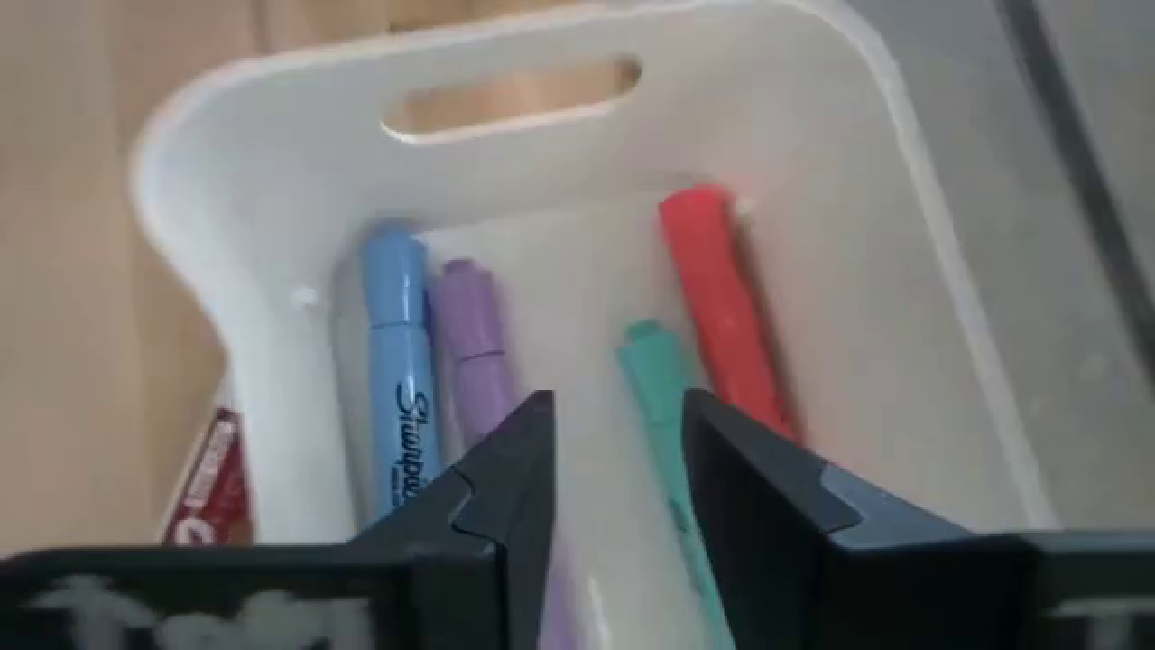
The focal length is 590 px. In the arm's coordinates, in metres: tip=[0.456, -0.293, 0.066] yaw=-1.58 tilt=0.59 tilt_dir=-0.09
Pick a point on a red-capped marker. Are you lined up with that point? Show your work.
Red-capped marker: pixel (695, 208)
Spot straight below the gripper: (598, 435)
Error right in the picture ≈ 0.025 m
Error up in the picture ≈ 0.062 m
Picture right, in the arm's axes = (cos(yaw), sin(yaw)) = (cos(-1.58), sin(-1.58)) = (-0.009, -1.000)
Picture up, in the arm's axes = (-sin(yaw), cos(yaw)) = (1.000, -0.009)
Move = error right * picture right + error up * picture up = 0.025 * (-0.009, -1.000) + 0.062 * (1.000, -0.009) = (0.062, -0.026) m
Target = tip + move = (0.456, -0.293) + (0.062, -0.026) = (0.518, -0.319) m
Distance to move = sqrt(0.062^2 + (-0.026)^2) = 0.067 m
Lined up (within 0.02 m)? 0.067 >= 0.02, so no
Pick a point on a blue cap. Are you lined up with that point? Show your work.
Blue cap: pixel (390, 250)
Spot straight below the gripper: (598, 435)
Error right in the picture ≈ -0.057 m
Error up in the picture ≈ 0.047 m
Picture right, in the arm's axes = (cos(yaw), sin(yaw)) = (cos(-1.58), sin(-1.58)) = (-0.009, -1.000)
Picture up, in the arm's axes = (-sin(yaw), cos(yaw)) = (1.000, -0.009)
Move = error right * picture right + error up * picture up = -0.057 * (-0.009, -1.000) + 0.047 * (1.000, -0.009) = (0.048, 0.057) m
Target = tip + move = (0.456, -0.293) + (0.048, 0.057) = (0.504, -0.236) m
Distance to move = sqrt(0.048^2 + 0.057^2) = 0.075 m
Lined up (within 0.02 m)? 0.075 >= 0.02, so no
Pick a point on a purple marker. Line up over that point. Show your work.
Purple marker: pixel (466, 315)
Spot straight below the gripper: (598, 435)
Error right in the picture ≈ -0.037 m
Error up in the picture ≈ 0.031 m
Picture right, in the arm's axes = (cos(yaw), sin(yaw)) = (cos(-1.58), sin(-1.58)) = (-0.009, -1.000)
Picture up, in the arm's axes = (-sin(yaw), cos(yaw)) = (1.000, -0.009)
Move = error right * picture right + error up * picture up = -0.037 * (-0.009, -1.000) + 0.031 * (1.000, -0.009) = (0.031, 0.037) m
Target = tip + move = (0.456, -0.293) + (0.031, 0.037) = (0.487, -0.256) m
Distance to move = sqrt(0.031^2 + 0.037^2) = 0.048 m
Lined up before moving (within 0.02 m)? 0.048 >= 0.02, so no
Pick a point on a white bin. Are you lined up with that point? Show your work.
White bin: pixel (767, 111)
Spot straight below the gripper: (598, 435)
Error right in the picture ≈ 0.035 m
Error up in the picture ≈ 0.073 m
Picture right, in the arm's axes = (cos(yaw), sin(yaw)) = (cos(-1.58), sin(-1.58)) = (-0.009, -1.000)
Picture up, in the arm's axes = (-sin(yaw), cos(yaw)) = (1.000, -0.009)
Move = error right * picture right + error up * picture up = 0.035 * (-0.009, -1.000) + 0.073 * (1.000, -0.009) = (0.073, -0.036) m
Target = tip + move = (0.456, -0.293) + (0.073, -0.036) = (0.529, -0.329) m
Distance to move = sqrt(0.073^2 + (-0.036)^2) = 0.081 m
Lined up (within 0.02 m)? 0.081 >= 0.02, so no
